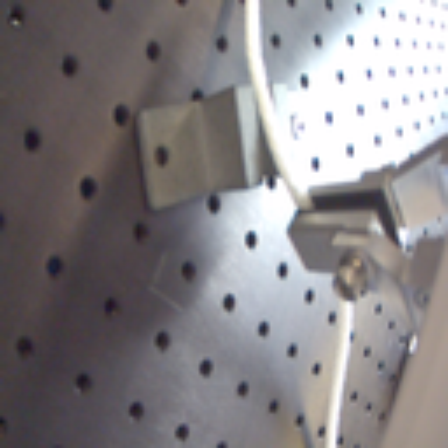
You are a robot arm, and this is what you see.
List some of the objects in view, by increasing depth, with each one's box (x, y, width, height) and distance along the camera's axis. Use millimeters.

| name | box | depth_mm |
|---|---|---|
| white cable | [245, 0, 67, 210] | 140 |
| grey metal bracket | [136, 88, 137, 122] | 149 |

